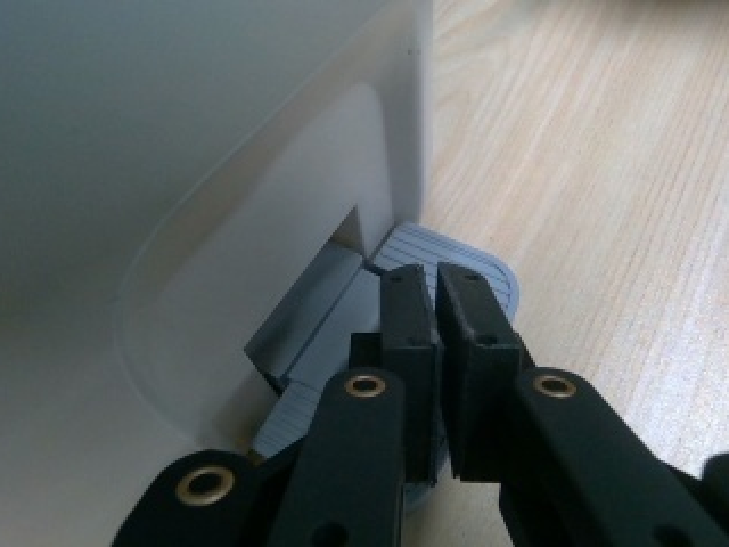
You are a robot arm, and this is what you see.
**Question:** Less than 6 cm from the camera: is that where the surface at 418,215 is?
**Answer:** No

**Question:** What depth does the camera see the surface at 643,80 at? Roughly is fine.
**Answer:** About 17 cm

**Question:** Determine whether the surface at 404,238 is positioned at a distance of less than 7 cm from the camera.
**Answer:** No

**Question:** Find the distance between the surface at 664,443 and the camera. Roughly is fine.
**Answer:** About 10 cm

**Question:** What depth does the camera see the surface at 372,231 at? Roughly is fine.
**Answer:** About 11 cm

**Question:** What depth does the camera see the surface at 584,263 at? Roughly is fine.
**Answer:** About 13 cm

**Question:** What is the true 3D distance from the surface at 584,263 to the surface at 643,80? Roughly is fine.
**Answer:** About 9 cm

**Question:** Need depth of the surface at 424,233 from the camera. Roughly is fine.
**Answer:** About 12 cm

